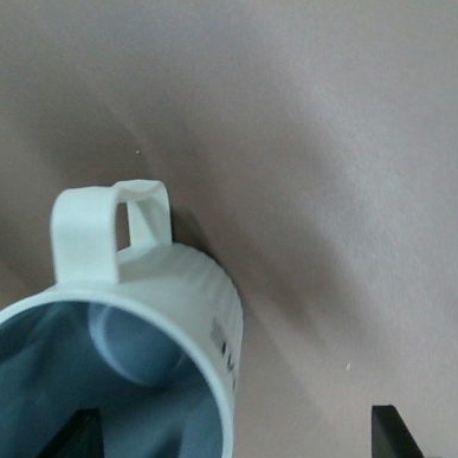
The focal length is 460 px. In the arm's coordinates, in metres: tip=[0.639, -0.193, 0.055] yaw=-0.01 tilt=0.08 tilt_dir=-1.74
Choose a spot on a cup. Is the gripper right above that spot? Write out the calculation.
Cup: pixel (133, 336)
Going straight down, the gripper lands at: (239, 413)
Gap right in the picture ≈ -0.049 m
Gap up in the picture ≈ 0.013 m
Picture right, in the arm's axes = (cos(yaw), sin(yaw)) = (cos(-0.01), sin(-0.01)) = (1.000, -0.010)
Picture up, in the arm's axes = (-sin(yaw), cos(yaw)) = (0.010, 1.000)
Move = gap right × picture right + gap up × picture up = -0.049 × (1.000, -0.010) + 0.013 × (0.010, 1.000) = (-0.049, 0.013) m
Goal = tip + move = (0.639, -0.193) + (-0.049, 0.013) = (0.590, -0.180) m
Distance to move = √((-0.049)² + 0.013²) = 0.051 m
Lined up (within 0.02 m)? 0.051 ≥ 0.02, so no
